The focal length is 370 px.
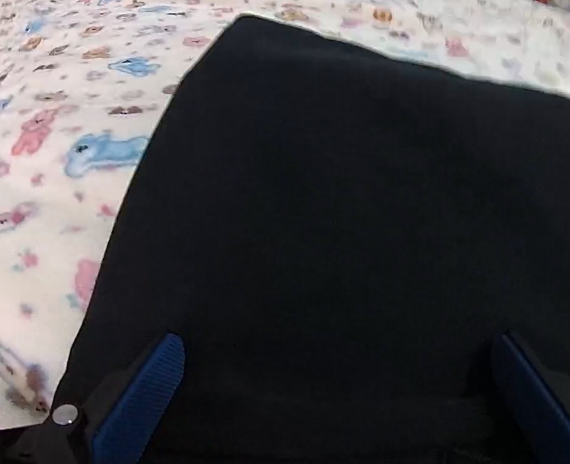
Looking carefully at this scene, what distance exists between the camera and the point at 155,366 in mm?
88

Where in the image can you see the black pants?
[390,225]

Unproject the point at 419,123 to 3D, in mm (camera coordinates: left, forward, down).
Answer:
(-54, 141, -45)

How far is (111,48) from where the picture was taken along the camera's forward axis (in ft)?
0.949

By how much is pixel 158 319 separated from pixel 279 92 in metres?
0.105

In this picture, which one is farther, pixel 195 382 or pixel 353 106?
pixel 353 106

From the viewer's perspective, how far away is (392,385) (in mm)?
100

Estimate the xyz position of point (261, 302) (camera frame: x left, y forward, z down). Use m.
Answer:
(0.007, 0.112, 0.021)

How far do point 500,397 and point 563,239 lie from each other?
0.071 metres

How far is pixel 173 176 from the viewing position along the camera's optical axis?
0.448ft

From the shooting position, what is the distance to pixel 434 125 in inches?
5.53

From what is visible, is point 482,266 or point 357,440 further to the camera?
point 482,266

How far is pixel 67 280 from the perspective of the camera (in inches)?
5.01

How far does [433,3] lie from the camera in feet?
1.915

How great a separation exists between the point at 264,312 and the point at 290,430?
36mm

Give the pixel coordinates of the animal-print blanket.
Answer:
[6, 153]

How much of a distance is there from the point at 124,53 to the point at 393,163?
0.270 m

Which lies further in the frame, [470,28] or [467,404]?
[470,28]

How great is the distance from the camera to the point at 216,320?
11.0cm
